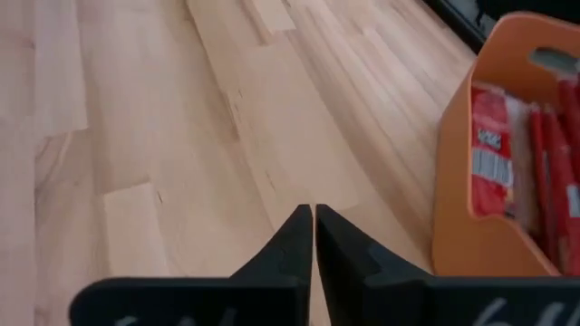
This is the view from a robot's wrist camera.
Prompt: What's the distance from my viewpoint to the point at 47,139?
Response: Approximately 27.5 centimeters

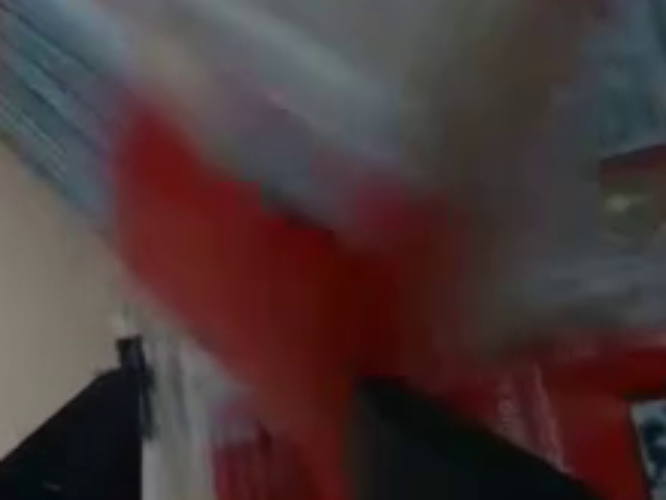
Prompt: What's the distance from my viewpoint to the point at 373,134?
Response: Approximately 17.4 centimeters

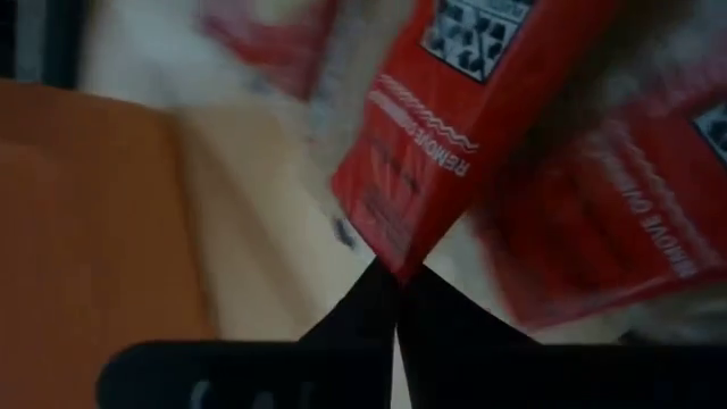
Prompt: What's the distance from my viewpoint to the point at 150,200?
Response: Approximately 21.8 centimeters

